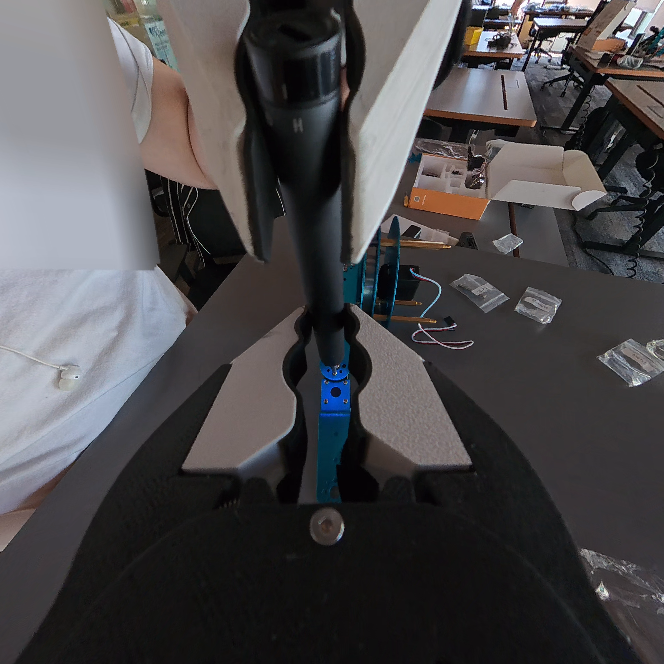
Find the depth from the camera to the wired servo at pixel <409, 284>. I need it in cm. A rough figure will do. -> 29 cm
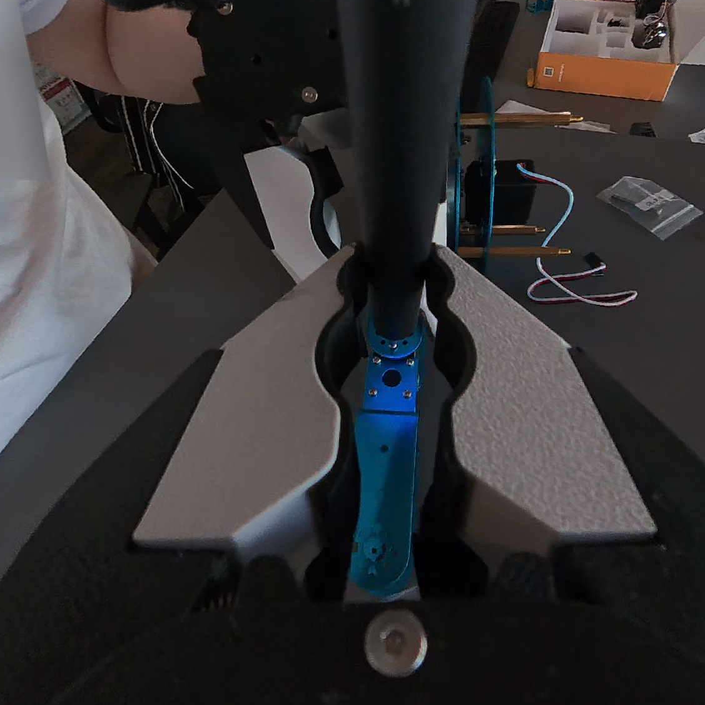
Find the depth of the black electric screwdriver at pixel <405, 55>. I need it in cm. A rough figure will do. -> 6 cm
